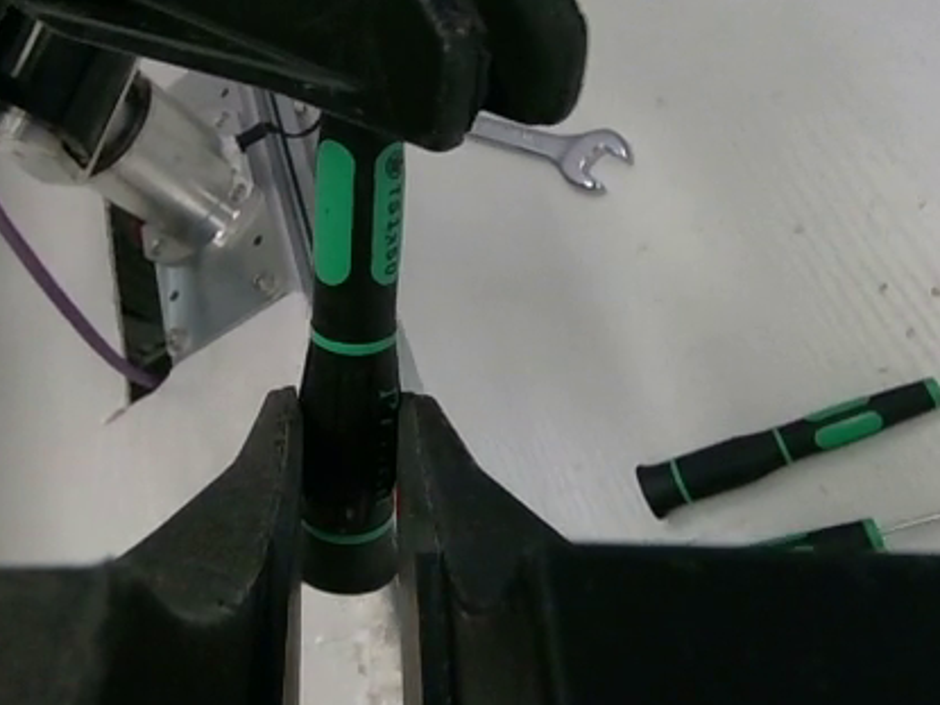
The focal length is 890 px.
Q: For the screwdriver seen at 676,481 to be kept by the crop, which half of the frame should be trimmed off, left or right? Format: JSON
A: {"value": "left"}
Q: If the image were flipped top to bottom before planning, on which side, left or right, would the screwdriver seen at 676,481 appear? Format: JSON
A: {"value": "right"}
